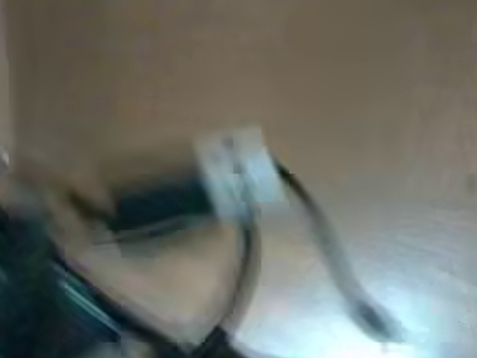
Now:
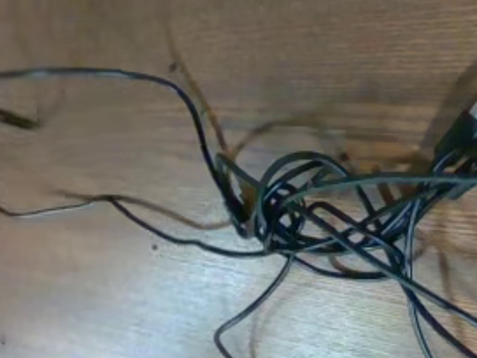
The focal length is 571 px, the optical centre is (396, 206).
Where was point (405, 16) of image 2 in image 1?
out of view
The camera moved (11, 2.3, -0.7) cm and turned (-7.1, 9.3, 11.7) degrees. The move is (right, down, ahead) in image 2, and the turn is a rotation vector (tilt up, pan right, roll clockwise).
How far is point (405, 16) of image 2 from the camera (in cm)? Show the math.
Same point in image 1: out of view, so can't triangulate
Depth by eye ≈ 24.8 cm
